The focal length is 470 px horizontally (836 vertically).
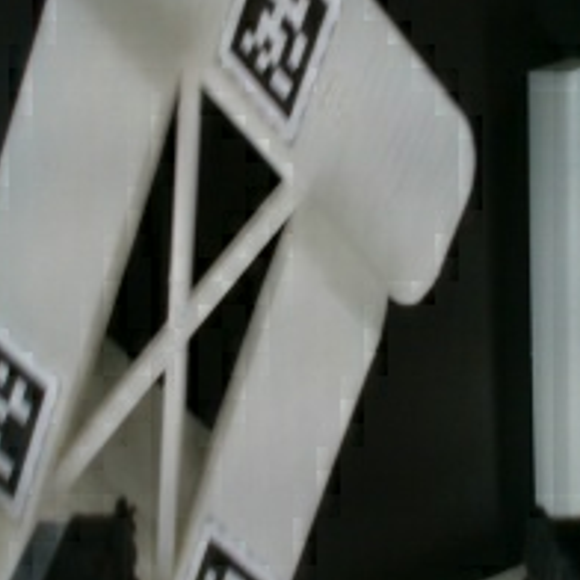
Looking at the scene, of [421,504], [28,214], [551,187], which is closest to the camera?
[28,214]

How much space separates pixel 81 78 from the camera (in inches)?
4.61

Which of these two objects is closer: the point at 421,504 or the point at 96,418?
the point at 96,418

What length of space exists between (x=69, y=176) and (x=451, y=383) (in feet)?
0.618

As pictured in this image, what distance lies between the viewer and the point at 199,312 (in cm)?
13.7

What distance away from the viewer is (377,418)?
24.0 cm

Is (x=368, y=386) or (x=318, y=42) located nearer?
(x=318, y=42)

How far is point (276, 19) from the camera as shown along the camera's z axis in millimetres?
126

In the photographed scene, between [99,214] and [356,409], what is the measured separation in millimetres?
149

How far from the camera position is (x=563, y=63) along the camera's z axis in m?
0.213

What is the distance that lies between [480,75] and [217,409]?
15.6 cm

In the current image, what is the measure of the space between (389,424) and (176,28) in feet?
0.533

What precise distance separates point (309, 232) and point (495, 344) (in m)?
0.150

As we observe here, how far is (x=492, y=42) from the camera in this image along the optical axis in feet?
0.716

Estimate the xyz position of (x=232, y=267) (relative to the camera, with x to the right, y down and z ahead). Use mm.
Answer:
(-17, -4, 139)

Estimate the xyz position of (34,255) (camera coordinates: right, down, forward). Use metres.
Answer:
(-0.066, -0.005, 0.123)

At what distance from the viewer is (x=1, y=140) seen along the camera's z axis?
21.0 cm

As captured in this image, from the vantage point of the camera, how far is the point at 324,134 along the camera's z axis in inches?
5.16

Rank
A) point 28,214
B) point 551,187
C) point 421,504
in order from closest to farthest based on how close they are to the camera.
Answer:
1. point 28,214
2. point 551,187
3. point 421,504

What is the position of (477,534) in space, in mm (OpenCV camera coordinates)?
(102, 75, 253)

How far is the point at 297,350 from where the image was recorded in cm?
12.9

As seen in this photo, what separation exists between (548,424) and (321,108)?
0.174m

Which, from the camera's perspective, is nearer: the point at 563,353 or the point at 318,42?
the point at 318,42
